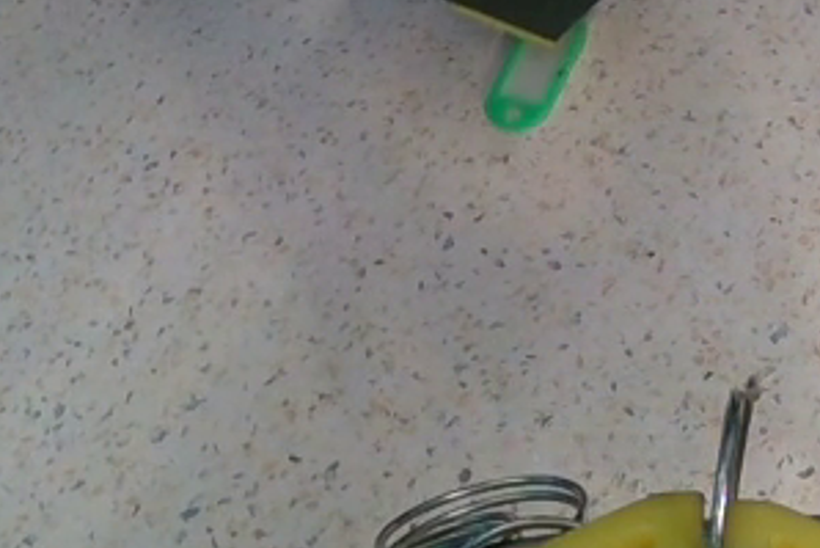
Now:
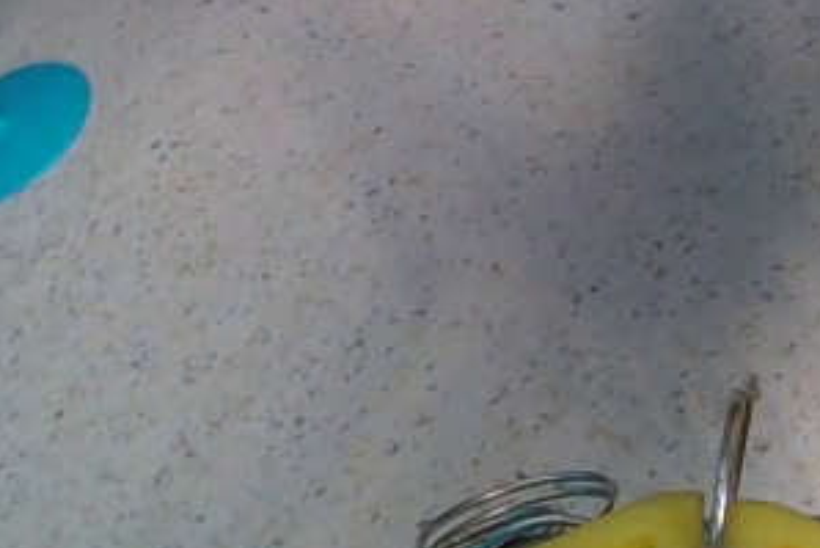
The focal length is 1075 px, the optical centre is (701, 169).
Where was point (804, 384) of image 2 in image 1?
[589, 353]
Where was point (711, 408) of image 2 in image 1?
[493, 382]
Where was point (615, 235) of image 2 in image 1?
[403, 206]
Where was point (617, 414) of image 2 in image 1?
[397, 391]
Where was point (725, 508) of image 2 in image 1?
on the gripper
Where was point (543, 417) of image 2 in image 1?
[320, 396]
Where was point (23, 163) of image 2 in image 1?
out of view
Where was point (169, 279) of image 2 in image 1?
out of view
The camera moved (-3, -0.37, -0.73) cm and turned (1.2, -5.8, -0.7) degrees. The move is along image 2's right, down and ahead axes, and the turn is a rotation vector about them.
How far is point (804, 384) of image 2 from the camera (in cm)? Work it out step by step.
Match in image 1: (589, 353)
Lens distortion: small
Without the rotation = (589, 353) rotated by (-1.2, 5.8, 0.7) degrees = (696, 374)
Parallax in x = 696 − 804 = -108 px
Pixels from centre = 696 − 701 = -5 px
Depth = (focal length × move right − pixels from centre × move ahead) / parallax = (1075 × (-3) − (-5) × (-0.73)) / (-108) = (-3225 − 3.65) / (-108) = -3228.65 / (-108) = 29.9 cm
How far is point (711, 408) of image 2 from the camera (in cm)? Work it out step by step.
Match in image 1: (493, 382)
Lens distortion: small
Without the rotation = (493, 382) rotated by (-1.2, 5.8, 0.7) degrees = (601, 400)
Parallax in x = 601 − 711 = -110 px
Pixels from centre = 601 − 701 = -100 px
Depth = (focal length × move right − pixels from centre × move ahead) / parallax = (1075 × (-3) − (-100) × (-0.73)) / (-110) = (-3225 − 73) / (-110) = -3298 / (-110) = 30.0 cm
